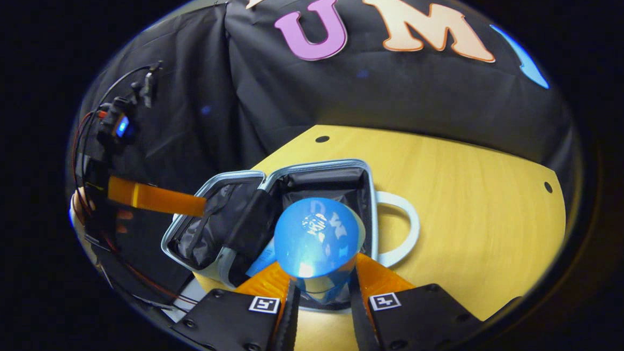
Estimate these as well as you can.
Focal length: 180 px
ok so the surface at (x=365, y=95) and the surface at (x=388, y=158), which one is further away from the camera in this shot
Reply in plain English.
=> Out of the surface at (x=365, y=95) and the surface at (x=388, y=158), the one further from the camera is the surface at (x=365, y=95).
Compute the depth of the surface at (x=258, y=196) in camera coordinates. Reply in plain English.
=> The z-distance from the camera to the surface at (x=258, y=196) is 12.9 inches.
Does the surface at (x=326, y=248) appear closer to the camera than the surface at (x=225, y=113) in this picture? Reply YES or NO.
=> YES
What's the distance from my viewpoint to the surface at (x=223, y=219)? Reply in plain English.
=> The z-distance from the camera to the surface at (x=223, y=219) is 12.9 inches.
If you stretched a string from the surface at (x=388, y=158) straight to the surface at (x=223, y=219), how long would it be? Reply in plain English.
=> The 3D distance between the surface at (x=388, y=158) and the surface at (x=223, y=219) comes to 18.4 inches.
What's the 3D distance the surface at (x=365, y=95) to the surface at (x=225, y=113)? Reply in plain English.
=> In the real scene, the surface at (x=365, y=95) and the surface at (x=225, y=113) are separated by 28.2 inches, point to point.
